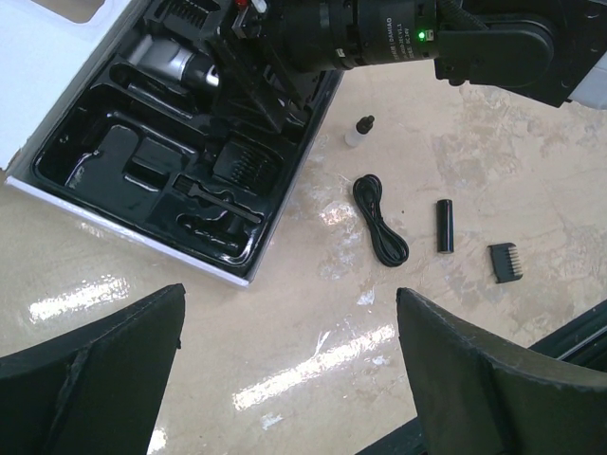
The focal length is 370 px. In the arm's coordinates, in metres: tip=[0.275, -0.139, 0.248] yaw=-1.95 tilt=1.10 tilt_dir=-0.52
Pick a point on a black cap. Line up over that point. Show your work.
Black cap: at (365, 123)
Spot straight below the gripper: (234, 308)
Error right in the picture ≈ 0.128 m
Error up in the picture ≈ 0.198 m
Picture right, in the arm's axes = (cos(yaw), sin(yaw)) = (cos(-1.95), sin(-1.95)) = (-0.370, -0.929)
Picture up, in the arm's axes = (-sin(yaw), cos(yaw)) = (0.929, -0.370)
Move = error right · picture right + error up · picture up = 0.128 · (-0.370, -0.929) + 0.198 · (0.929, -0.370) = (0.137, -0.192) m
Goal = tip + move = (0.275, -0.139) + (0.137, -0.192) = (0.412, -0.331) m
Distance to move = √(0.137² + (-0.192)²) = 0.236 m
Lined up already (within 0.02 m)? 0.236 ≥ 0.02, so no
